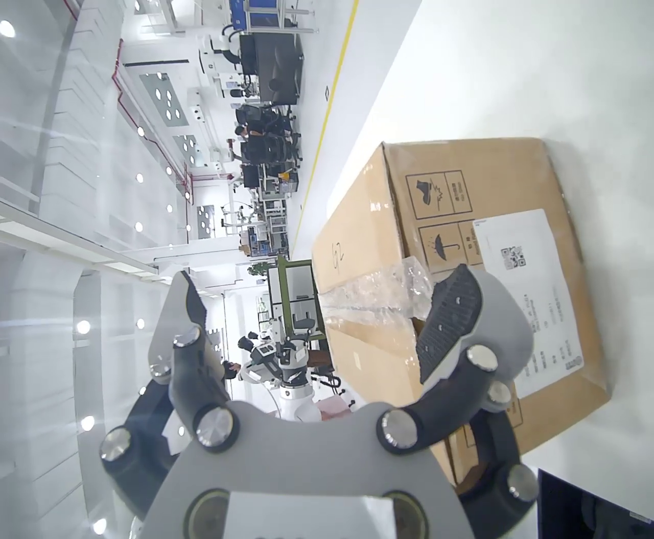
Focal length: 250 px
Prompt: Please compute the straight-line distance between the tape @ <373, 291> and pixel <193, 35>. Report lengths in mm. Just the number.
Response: 5922

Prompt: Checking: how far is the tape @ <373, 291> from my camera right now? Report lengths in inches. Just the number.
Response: 8.6

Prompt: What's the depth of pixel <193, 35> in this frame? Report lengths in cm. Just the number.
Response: 401.4

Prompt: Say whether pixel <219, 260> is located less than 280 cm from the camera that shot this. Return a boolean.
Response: false

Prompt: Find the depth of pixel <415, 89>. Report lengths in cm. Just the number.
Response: 34.6

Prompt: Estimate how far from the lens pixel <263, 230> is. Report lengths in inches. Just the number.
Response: 248.4

